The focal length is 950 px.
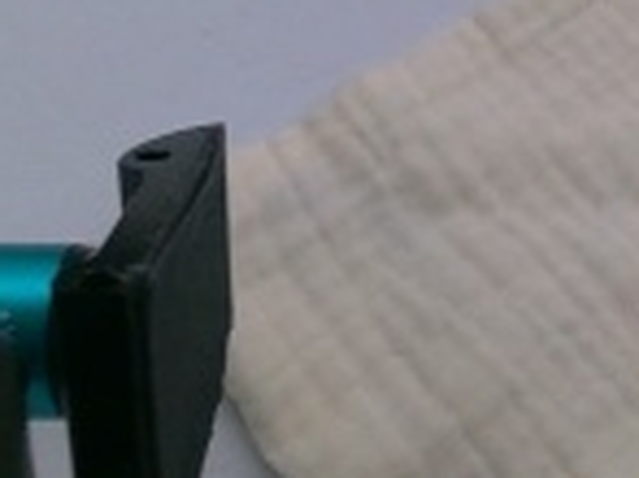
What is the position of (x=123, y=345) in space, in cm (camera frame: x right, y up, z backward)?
(-1.5, -0.8, -7.5)

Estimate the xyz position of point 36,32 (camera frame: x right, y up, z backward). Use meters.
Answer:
(-0.058, 0.043, -0.194)

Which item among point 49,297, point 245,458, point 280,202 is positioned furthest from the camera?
point 280,202

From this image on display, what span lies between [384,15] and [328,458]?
9.7 centimetres

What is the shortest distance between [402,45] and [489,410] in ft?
0.264

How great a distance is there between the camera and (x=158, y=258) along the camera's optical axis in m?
0.078

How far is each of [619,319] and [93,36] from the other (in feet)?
0.390

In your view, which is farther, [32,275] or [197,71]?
[197,71]

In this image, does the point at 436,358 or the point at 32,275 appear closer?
the point at 32,275

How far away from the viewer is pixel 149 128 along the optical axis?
0.185 meters

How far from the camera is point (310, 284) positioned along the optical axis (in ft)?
0.566

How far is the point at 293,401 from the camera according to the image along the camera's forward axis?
16.2 centimetres

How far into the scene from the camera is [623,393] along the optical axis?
16.8 centimetres

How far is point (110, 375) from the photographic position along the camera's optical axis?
0.248 feet

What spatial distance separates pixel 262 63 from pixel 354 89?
0.065 feet

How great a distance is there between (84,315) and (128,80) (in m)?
0.123

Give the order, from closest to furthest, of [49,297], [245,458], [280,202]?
[49,297]
[245,458]
[280,202]

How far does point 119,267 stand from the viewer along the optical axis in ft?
0.250

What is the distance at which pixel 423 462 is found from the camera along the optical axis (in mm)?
159

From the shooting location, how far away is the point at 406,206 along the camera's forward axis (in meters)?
0.182

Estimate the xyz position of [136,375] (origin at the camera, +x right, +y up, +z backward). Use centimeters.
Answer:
(-1.4, -1.1, -7.6)

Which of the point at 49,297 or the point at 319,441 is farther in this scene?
the point at 319,441
